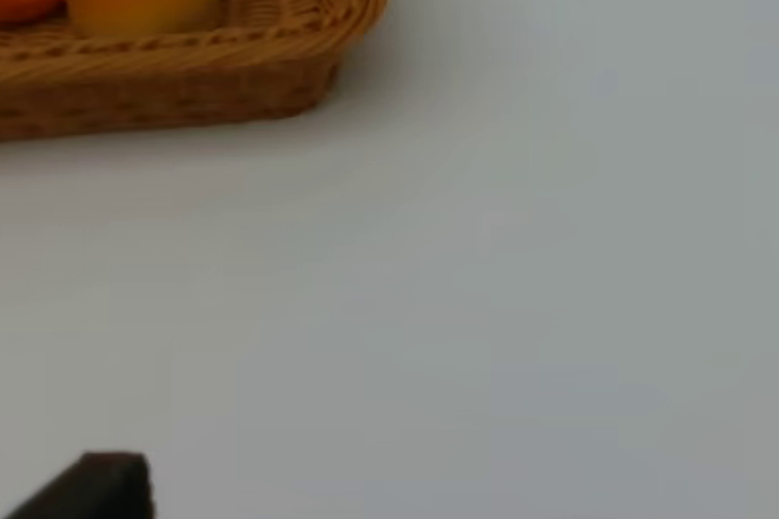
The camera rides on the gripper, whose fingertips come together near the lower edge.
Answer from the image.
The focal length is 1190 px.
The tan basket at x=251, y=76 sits 417 mm from the gripper's fingertips.
